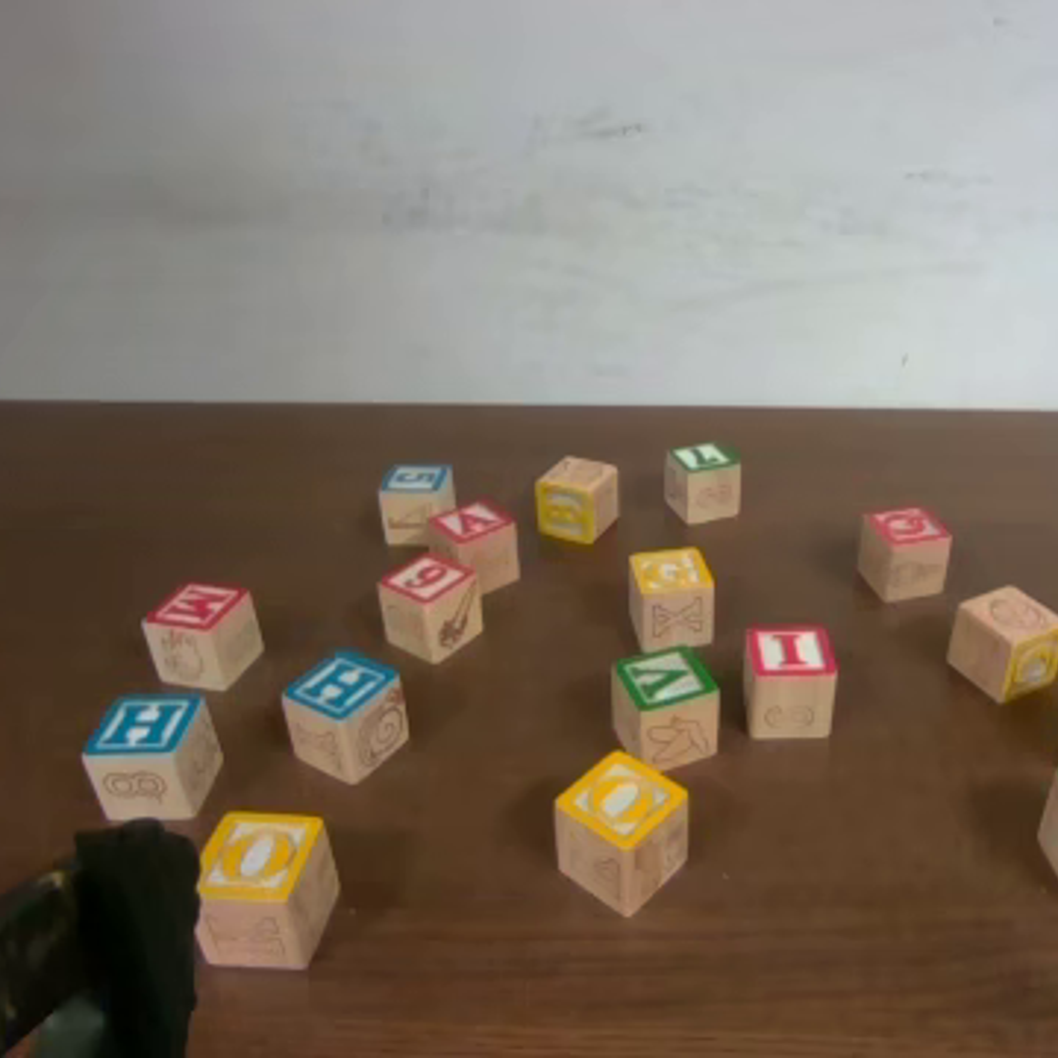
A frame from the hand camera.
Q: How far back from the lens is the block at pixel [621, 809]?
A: Somewhere near 0.288 m.
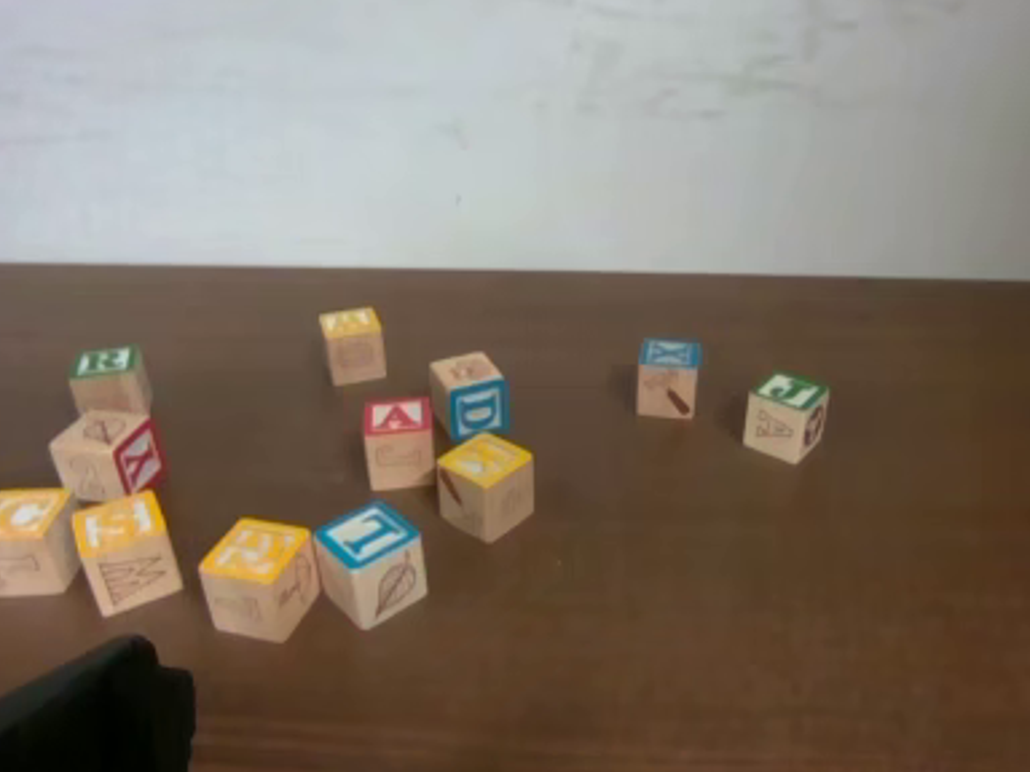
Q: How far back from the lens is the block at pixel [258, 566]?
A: Somewhere near 0.314 m.
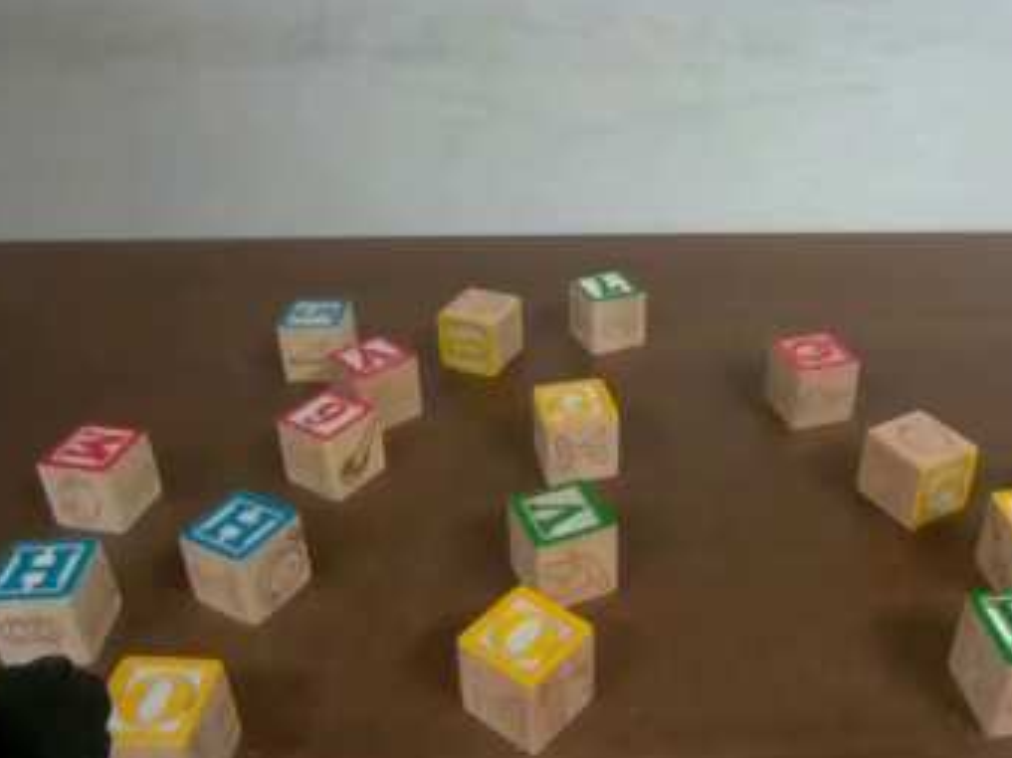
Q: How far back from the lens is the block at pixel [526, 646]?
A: Somewhere near 0.288 m.
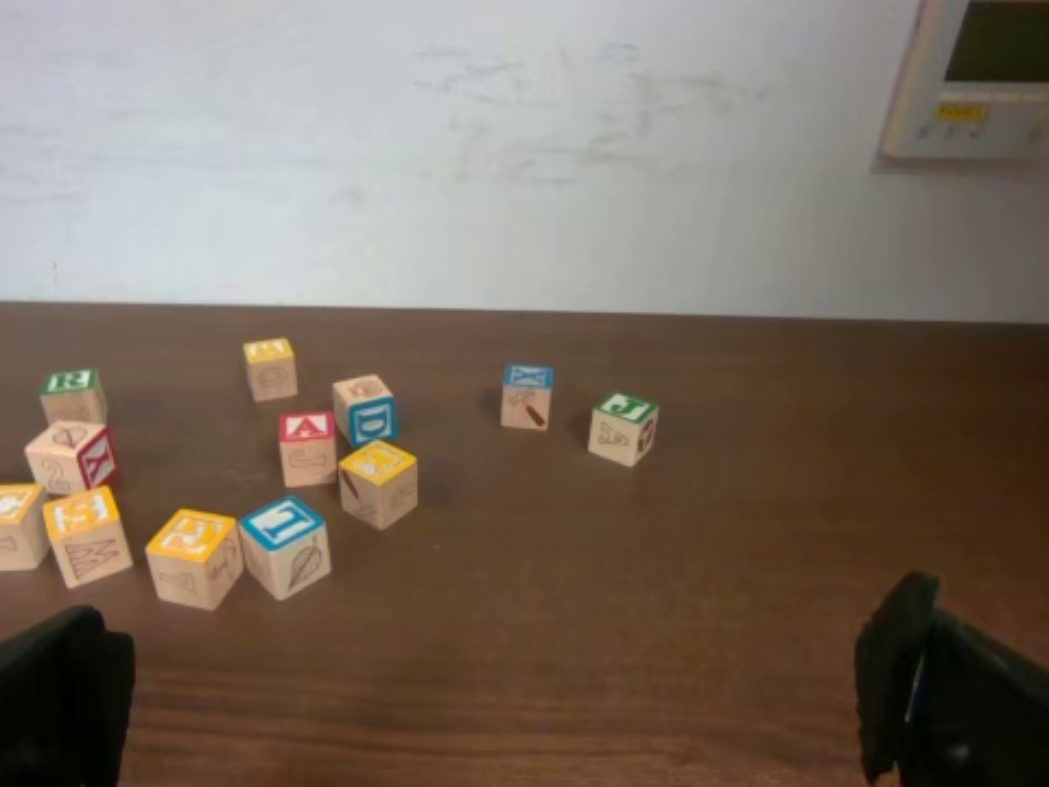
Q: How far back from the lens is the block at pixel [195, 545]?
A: Somewhere near 0.318 m.
